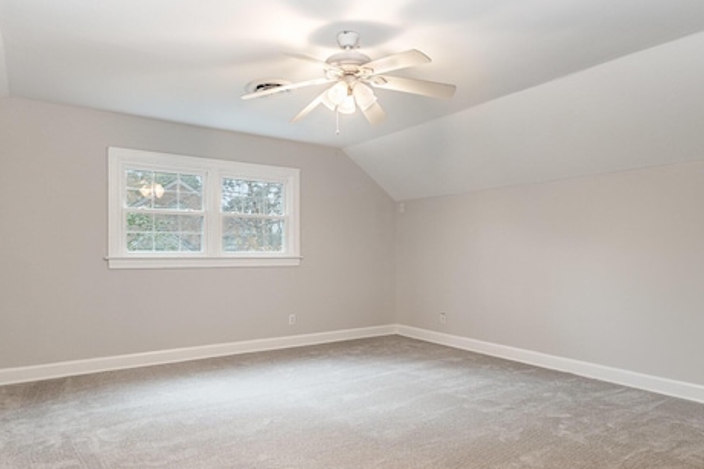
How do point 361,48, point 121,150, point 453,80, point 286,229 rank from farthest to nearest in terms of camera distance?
point 286,229 > point 121,150 > point 453,80 > point 361,48

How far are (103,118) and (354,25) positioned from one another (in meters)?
2.91

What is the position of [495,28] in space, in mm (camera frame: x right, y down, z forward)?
(837, -1215, 2933)

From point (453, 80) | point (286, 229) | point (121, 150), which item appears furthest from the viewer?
point (286, 229)

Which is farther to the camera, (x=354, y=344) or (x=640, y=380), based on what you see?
(x=354, y=344)

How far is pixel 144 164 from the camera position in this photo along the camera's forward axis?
4727 mm

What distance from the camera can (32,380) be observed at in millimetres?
3989

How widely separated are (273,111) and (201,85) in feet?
2.80

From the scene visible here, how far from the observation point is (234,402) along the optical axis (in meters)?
3.58

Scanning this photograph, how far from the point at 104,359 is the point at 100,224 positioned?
1295 millimetres

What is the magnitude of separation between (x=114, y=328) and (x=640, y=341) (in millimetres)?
4821

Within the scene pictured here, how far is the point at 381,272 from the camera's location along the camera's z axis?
21.5 ft

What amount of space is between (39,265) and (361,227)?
374 centimetres

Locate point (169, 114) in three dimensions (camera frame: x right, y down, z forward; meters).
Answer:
(-1.79, -1.17, 4.59)

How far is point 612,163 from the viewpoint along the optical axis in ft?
14.5

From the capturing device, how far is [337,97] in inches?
126

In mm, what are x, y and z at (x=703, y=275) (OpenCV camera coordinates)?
(2769, 328, 3946)

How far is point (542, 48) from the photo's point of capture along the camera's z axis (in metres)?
3.22

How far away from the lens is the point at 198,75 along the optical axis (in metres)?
3.59

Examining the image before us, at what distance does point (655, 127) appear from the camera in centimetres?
388

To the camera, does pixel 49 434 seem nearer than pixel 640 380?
Yes

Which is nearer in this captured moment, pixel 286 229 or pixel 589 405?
pixel 589 405

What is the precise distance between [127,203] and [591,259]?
178 inches
